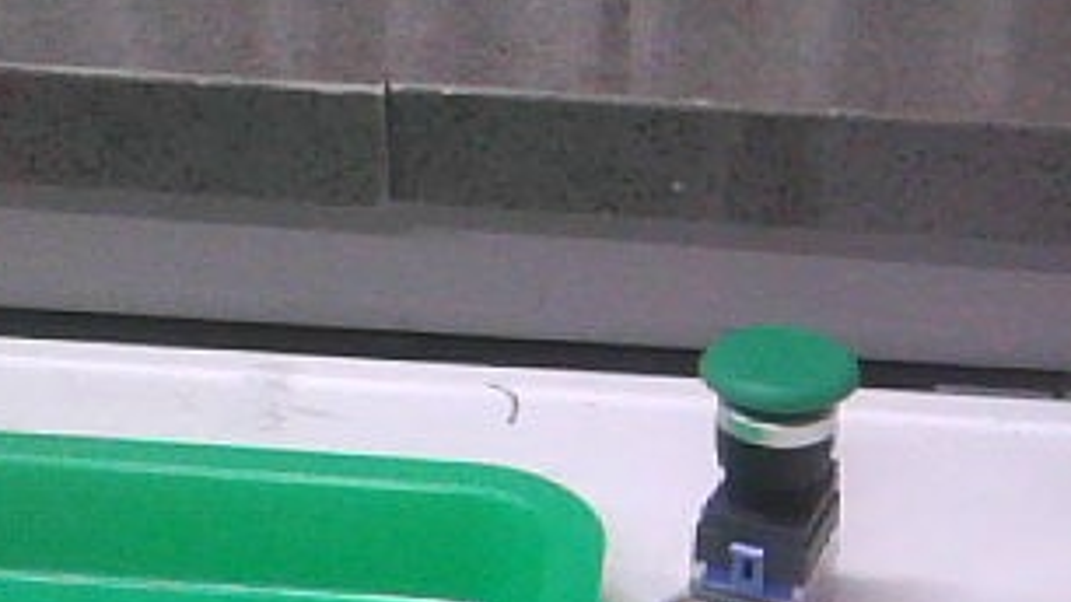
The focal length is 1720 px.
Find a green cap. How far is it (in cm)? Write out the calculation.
Position in the image: (768, 372)
Edges: (701, 371), (859, 371)
Apparent size = 859 - 701 = 158 px
Actual size: about 3.7 cm
Depth = focal length * actual size / apparent size = 1720 * 3.7 / 158 = 40.3 cm
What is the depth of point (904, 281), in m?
0.552
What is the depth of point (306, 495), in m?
0.436
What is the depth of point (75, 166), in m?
0.545
